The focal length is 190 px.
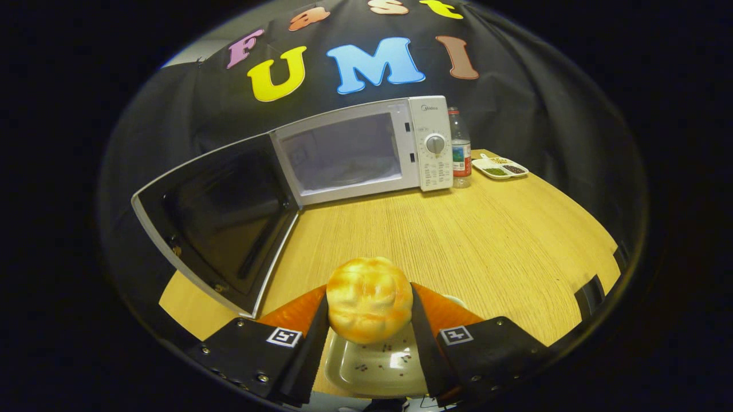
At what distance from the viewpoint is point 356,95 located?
0.580 meters

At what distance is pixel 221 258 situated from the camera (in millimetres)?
165

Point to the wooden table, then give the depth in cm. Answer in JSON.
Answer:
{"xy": [487, 240], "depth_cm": 25.3}

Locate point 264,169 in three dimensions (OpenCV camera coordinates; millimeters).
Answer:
(-206, -96, 309)

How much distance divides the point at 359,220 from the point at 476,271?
0.236 m

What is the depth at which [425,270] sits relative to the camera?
9.29 inches

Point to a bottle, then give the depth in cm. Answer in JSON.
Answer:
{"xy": [459, 149], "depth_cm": 35.8}

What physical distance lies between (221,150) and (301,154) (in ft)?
0.689

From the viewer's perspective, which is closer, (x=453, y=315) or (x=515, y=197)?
(x=453, y=315)

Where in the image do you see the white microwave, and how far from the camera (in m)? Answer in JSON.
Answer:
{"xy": [366, 150], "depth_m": 0.386}

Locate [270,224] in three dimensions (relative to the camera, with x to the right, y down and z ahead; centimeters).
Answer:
(-18.4, 2.3, 30.3)

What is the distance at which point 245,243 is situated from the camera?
22.4 cm

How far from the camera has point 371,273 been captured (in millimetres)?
121

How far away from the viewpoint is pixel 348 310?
0.103 meters

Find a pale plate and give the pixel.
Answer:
(372,366)

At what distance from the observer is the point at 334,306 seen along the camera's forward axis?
0.350ft

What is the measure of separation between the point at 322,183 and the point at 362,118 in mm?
203

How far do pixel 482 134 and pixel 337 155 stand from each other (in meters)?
0.620

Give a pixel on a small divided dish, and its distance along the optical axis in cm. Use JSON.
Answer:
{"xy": [500, 167], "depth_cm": 44.2}

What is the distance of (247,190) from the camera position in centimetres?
25.4

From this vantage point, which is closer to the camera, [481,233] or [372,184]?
[481,233]

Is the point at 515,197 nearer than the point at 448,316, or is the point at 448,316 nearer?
the point at 448,316
